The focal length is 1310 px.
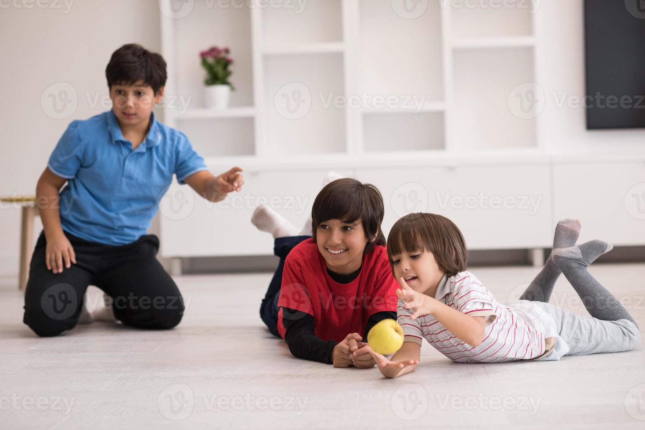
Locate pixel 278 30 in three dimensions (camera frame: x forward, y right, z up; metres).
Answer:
(7.66, -0.26, 1.08)

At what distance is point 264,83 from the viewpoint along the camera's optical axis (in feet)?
25.3

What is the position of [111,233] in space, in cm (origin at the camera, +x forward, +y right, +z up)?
(411, -66, -6)

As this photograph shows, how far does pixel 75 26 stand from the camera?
781 cm

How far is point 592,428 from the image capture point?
1.95 metres

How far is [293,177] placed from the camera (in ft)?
22.9

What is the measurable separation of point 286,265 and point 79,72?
16.4 feet

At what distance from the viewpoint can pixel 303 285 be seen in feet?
10.0

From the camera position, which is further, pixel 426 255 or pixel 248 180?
pixel 248 180

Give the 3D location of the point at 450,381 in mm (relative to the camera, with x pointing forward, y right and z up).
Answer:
(2520, 246, -321)

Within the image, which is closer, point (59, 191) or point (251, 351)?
point (251, 351)

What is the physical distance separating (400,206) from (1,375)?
4245 mm

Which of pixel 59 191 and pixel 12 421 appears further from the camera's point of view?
pixel 59 191

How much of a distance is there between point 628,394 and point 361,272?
0.92 m

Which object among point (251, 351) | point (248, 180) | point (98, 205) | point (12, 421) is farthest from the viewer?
point (248, 180)

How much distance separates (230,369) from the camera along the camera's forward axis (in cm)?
287

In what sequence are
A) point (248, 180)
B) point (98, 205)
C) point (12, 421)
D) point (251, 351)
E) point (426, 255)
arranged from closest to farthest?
point (12, 421), point (426, 255), point (251, 351), point (98, 205), point (248, 180)

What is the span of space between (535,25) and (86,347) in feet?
13.9

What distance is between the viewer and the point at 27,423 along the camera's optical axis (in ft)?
7.08

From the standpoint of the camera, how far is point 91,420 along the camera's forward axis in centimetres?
216

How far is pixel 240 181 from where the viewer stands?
147 inches

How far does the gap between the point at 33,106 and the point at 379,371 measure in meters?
5.54

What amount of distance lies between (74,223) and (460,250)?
1.73m
